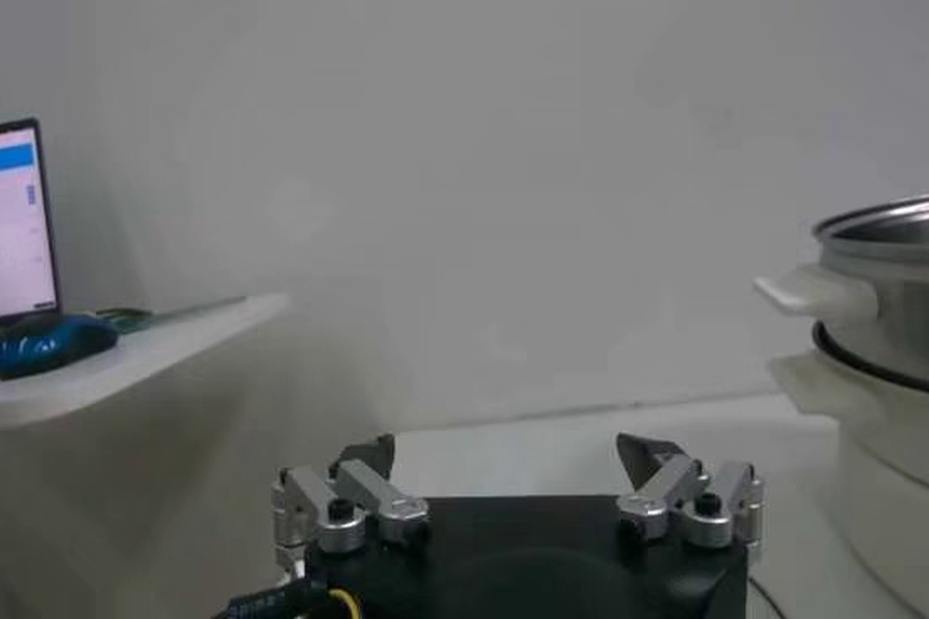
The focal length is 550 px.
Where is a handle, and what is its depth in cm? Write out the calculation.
Pixel: (818, 293)
Opposite edges: (754, 280), (876, 304)
Span in the image = sqrt((876 - 754)^2 + (304 - 280)^2) = 124 px
Real span ≈ 7.4 cm
Depth = focal length * real span / span in the image = 550 * 7.4 / 124 = 32.8 cm
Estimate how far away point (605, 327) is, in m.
0.665
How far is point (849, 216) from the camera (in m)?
0.402
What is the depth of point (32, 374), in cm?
38.7
